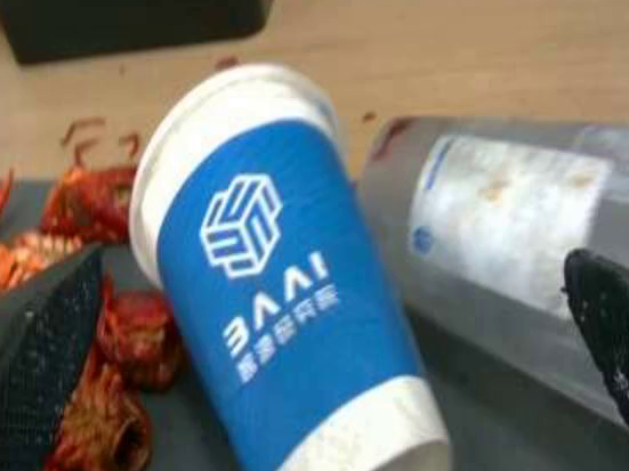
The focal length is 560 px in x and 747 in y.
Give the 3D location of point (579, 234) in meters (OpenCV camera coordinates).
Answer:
(0.076, 0.000, 0.163)

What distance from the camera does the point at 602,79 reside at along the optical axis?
0.345 metres

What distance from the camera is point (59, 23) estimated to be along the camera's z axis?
0.444 m

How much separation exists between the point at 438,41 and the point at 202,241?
0.913ft

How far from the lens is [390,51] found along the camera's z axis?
404 mm

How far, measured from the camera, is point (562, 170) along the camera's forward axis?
17.5 cm

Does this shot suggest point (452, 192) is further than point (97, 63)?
No

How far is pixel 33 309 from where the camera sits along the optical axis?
9.0 centimetres

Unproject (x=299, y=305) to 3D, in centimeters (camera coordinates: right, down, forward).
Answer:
(-0.5, 1.5, 16.4)

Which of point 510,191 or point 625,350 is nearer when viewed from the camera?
point 625,350

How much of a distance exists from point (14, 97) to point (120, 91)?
0.323 ft

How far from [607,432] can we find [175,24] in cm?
36.8

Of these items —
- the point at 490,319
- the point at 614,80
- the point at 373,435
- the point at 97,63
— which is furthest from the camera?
the point at 97,63

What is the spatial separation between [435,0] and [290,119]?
0.957 ft

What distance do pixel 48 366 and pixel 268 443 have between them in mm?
76

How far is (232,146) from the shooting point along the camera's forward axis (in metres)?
0.187

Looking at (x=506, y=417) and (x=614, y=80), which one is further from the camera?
(x=614, y=80)

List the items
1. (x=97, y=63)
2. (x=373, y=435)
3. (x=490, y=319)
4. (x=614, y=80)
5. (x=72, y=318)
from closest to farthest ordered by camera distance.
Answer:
1. (x=72, y=318)
2. (x=373, y=435)
3. (x=490, y=319)
4. (x=614, y=80)
5. (x=97, y=63)

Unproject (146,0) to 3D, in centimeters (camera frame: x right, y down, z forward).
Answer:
(-13.3, -13.9, 42.9)

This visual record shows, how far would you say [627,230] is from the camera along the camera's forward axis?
6.11 inches

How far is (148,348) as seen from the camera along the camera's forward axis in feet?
0.720

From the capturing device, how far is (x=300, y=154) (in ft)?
0.624

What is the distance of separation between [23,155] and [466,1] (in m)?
0.343
